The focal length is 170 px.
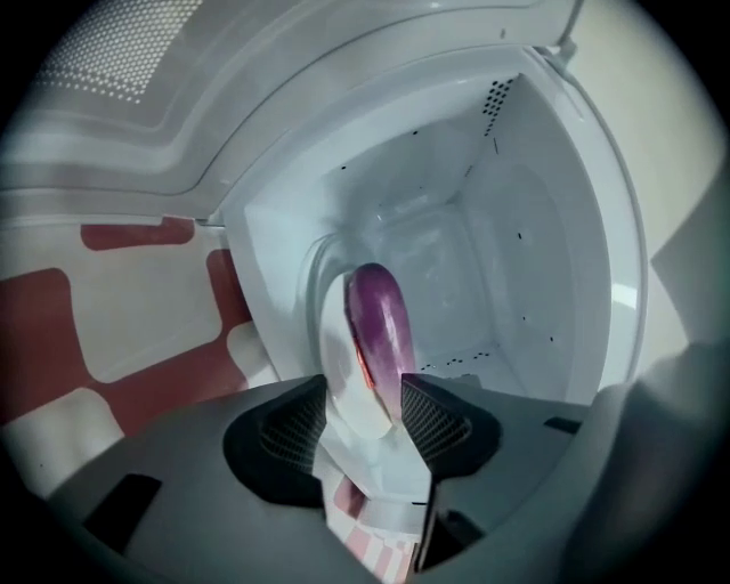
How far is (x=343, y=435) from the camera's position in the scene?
11.2 cm

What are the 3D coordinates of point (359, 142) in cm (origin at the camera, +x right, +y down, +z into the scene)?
(-0.3, -8.2, 7.8)

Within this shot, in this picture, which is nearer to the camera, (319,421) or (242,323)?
(319,421)

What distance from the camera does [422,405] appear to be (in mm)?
73

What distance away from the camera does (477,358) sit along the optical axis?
10.43 inches

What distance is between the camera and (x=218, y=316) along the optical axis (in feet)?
0.32

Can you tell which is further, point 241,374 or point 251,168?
point 241,374

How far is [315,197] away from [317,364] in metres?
0.13

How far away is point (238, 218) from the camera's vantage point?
0.10 m

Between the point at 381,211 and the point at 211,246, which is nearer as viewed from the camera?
the point at 211,246

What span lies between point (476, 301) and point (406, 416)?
0.26m

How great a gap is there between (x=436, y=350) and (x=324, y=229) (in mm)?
290

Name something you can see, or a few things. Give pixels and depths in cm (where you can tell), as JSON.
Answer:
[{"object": "purple eggplant", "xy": [381, 324], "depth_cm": 11.5}, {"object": "white turntable plate", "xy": [330, 298]}]

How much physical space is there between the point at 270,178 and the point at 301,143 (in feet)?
0.10

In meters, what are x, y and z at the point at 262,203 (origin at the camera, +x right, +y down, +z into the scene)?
(-0.068, -0.058, 0.098)

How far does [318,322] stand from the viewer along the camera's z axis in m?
0.12

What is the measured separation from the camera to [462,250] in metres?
0.27

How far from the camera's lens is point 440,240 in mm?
279
